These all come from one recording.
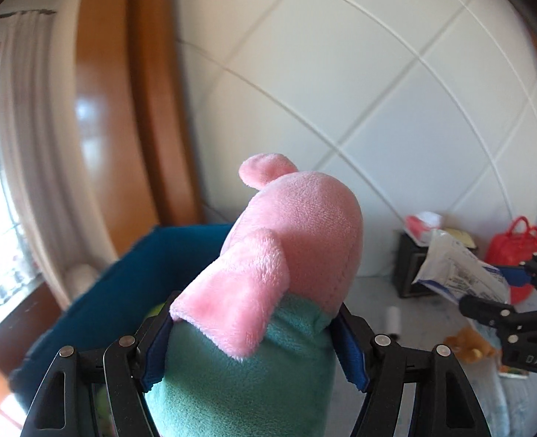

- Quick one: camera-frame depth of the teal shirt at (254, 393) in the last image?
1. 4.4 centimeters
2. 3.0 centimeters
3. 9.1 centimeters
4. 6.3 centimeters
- 4
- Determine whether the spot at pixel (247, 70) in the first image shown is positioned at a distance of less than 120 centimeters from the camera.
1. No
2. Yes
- 2
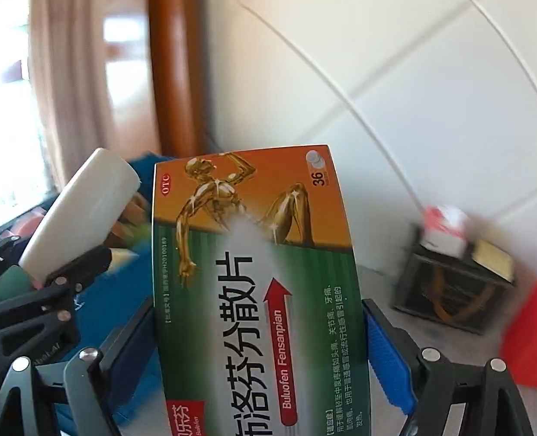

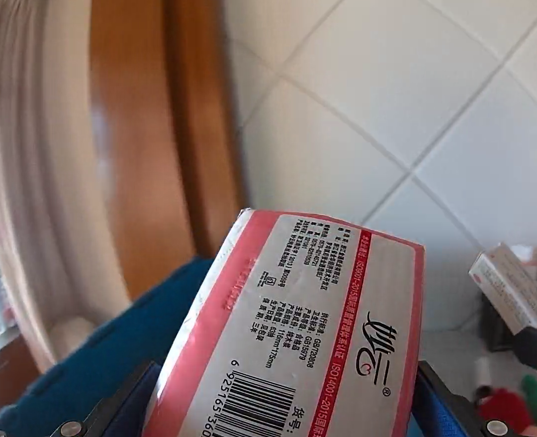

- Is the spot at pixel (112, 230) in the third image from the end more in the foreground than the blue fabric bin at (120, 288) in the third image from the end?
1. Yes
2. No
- 2
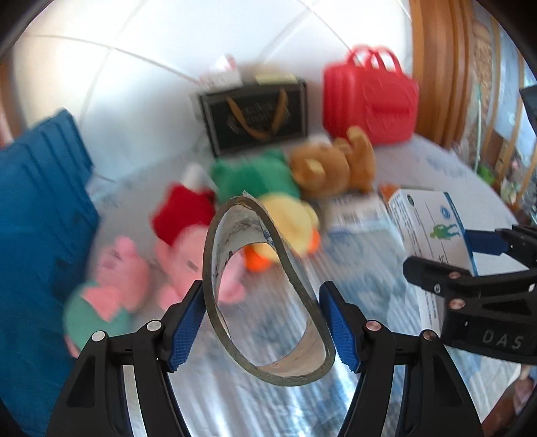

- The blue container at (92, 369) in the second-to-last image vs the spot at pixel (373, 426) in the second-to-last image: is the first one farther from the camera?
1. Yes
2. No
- 1
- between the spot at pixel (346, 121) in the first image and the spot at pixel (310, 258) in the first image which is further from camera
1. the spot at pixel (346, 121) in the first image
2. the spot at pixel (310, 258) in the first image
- 1
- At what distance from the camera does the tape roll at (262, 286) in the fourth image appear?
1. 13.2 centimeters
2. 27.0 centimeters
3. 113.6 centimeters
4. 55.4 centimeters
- 2
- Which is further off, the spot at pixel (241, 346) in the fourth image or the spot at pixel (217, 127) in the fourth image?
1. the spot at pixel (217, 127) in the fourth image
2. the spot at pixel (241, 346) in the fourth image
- 1
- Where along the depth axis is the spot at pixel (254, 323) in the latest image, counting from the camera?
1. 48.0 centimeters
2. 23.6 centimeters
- 2
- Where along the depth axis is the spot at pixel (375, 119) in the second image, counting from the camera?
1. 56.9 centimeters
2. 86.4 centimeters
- 1
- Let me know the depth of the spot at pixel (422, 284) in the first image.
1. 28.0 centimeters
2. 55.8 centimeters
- 2
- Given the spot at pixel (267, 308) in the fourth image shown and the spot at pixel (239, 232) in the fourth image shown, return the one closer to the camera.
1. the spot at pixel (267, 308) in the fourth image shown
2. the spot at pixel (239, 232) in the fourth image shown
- 2
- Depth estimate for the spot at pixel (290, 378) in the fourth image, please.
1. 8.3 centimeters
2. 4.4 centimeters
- 1
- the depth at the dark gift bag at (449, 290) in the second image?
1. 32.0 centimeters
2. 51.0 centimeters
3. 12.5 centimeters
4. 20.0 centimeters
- 2
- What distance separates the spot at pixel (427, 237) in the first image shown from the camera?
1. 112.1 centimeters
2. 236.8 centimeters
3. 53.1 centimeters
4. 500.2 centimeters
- 3
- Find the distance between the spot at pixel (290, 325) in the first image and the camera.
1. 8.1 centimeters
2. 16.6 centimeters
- 1
